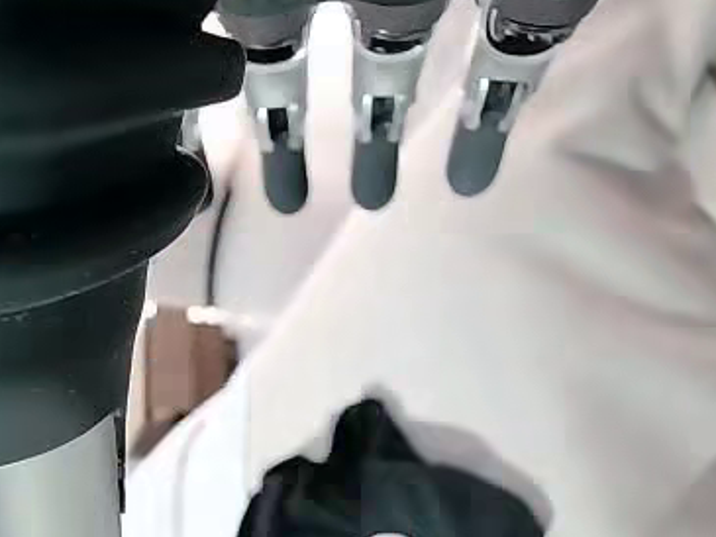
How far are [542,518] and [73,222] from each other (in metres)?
0.35

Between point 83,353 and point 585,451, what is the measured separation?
1.163 feet

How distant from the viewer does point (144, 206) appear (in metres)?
0.06

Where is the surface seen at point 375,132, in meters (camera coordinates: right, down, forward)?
(0.004, -0.034, 0.166)

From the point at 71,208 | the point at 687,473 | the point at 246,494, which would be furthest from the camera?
the point at 246,494

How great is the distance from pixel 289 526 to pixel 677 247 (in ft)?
1.06

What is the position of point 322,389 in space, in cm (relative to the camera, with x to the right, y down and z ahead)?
(-3.2, 11.1, 56.0)

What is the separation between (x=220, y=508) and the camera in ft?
2.30

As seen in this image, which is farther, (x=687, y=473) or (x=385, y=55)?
(x=687, y=473)

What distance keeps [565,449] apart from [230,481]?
17.62 inches

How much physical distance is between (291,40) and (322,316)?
472mm

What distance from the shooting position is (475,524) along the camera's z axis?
338mm

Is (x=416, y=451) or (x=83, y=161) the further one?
(x=416, y=451)

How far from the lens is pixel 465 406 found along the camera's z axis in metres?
0.42

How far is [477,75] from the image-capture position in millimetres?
153

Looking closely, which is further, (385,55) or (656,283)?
(656,283)

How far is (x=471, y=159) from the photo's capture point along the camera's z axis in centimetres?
17.6

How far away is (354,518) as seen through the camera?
1.308 feet

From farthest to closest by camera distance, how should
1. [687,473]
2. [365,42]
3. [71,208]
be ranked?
1. [687,473]
2. [365,42]
3. [71,208]

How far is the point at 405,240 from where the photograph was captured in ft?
1.76

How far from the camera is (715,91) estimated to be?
20.09 inches

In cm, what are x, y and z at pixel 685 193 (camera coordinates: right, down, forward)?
(22.3, -4.8, 47.0)

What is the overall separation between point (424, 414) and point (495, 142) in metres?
0.30
